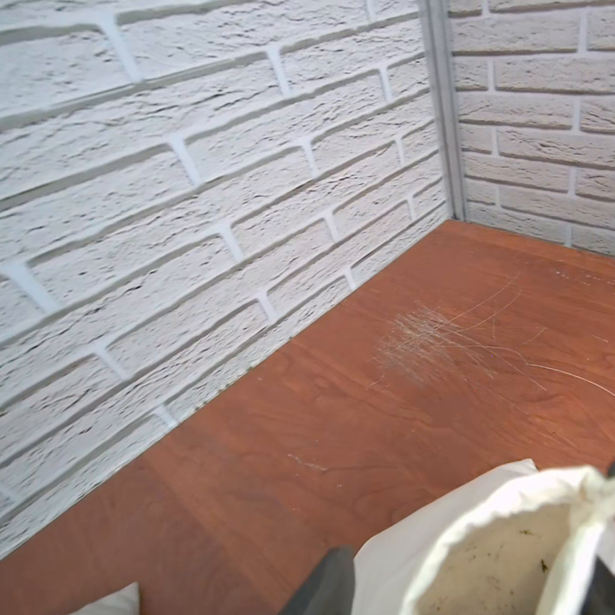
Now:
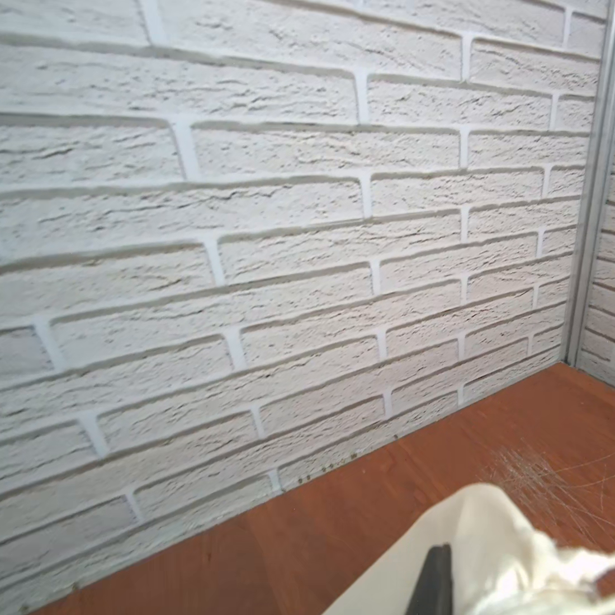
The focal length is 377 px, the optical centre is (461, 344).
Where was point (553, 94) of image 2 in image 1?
out of view
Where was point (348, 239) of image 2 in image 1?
[122, 116]
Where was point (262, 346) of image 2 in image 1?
[70, 277]
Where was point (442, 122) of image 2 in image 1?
out of view
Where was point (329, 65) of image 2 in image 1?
out of view
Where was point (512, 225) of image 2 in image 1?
[344, 64]
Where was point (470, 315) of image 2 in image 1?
[330, 188]
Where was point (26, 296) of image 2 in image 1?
out of view
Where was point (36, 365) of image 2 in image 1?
out of view
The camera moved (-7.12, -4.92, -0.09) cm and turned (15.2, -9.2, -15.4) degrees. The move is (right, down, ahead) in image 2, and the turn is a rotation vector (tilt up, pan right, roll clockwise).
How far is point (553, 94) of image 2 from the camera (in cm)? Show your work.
Match in image 1: out of view, so can't triangulate
Depth ≈ 58.8 cm
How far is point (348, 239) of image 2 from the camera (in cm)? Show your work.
Match in image 1: (122, 116)
Lens distortion: small, but non-square pixels can throw off triangulation
Depth ≈ 46.4 cm
